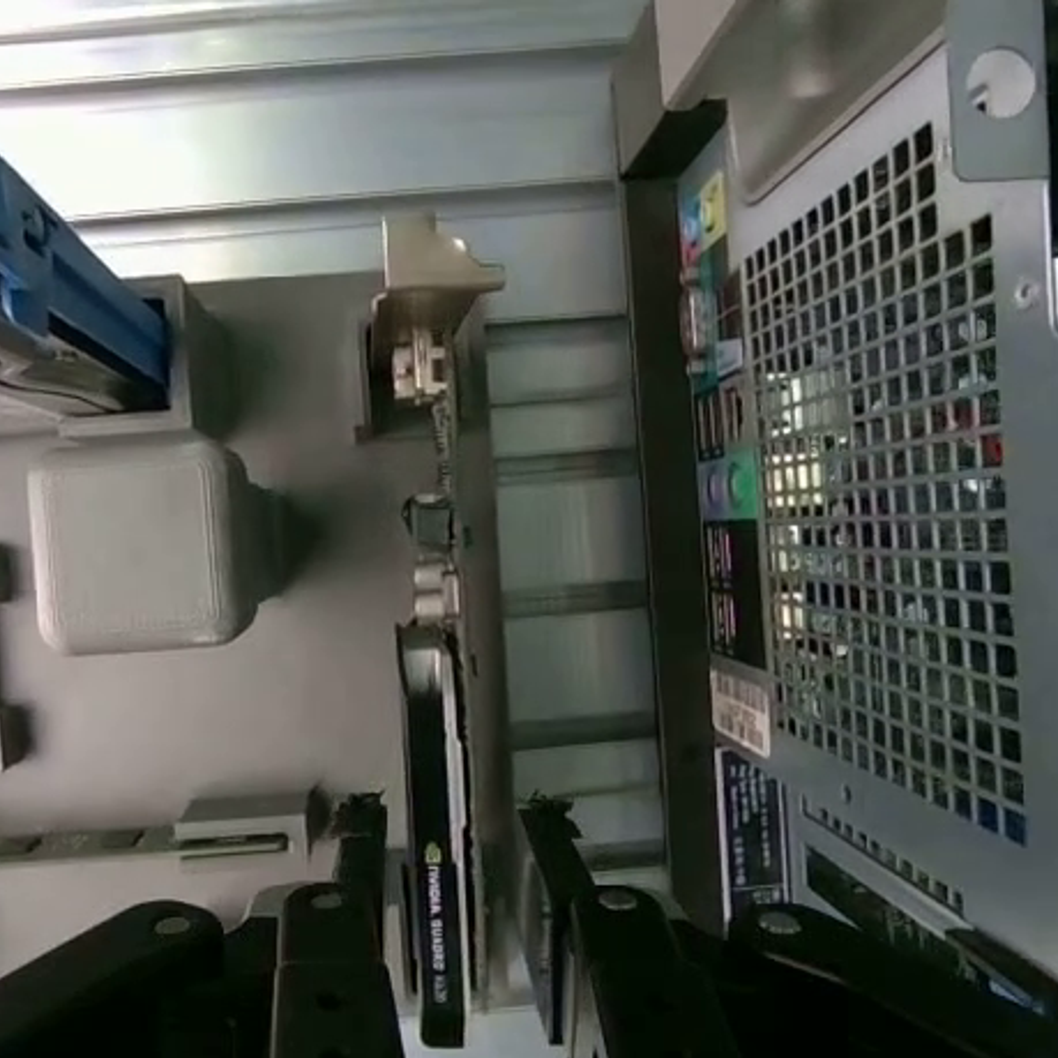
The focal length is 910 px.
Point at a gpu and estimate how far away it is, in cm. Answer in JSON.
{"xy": [434, 669], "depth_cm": 19.0}
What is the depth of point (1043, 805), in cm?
12.7
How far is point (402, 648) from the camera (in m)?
0.195
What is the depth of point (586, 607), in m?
0.271
